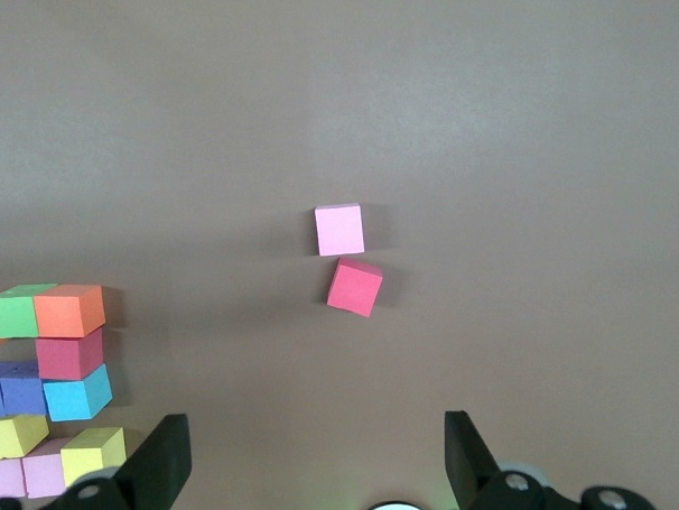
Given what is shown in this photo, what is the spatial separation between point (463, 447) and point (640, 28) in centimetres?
67.1

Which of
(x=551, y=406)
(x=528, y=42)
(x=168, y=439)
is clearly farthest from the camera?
(x=551, y=406)

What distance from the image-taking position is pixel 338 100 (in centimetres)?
59.1

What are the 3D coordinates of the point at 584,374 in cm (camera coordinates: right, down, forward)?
(38.1, 18.7, 66.0)

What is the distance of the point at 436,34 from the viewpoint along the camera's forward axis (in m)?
0.571

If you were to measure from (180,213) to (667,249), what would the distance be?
0.708 metres

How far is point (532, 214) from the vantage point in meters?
0.614

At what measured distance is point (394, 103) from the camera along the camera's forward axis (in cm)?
59.0

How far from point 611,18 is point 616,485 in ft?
2.338

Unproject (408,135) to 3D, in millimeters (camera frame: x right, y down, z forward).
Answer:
(95, -165, 597)

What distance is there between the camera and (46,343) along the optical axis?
60.6 centimetres

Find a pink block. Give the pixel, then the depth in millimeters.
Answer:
[341,229], 562 millimeters

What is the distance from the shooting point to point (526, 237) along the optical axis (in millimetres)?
621

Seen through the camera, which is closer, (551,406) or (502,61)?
(502,61)

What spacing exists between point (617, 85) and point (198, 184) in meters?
0.591

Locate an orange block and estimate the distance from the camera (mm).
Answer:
[70, 311], 595 mm

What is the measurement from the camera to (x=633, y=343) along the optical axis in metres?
0.648

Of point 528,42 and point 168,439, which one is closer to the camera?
point 168,439

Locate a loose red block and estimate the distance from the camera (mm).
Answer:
[354,287], 583 mm

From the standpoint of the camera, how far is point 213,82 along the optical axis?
0.590 m
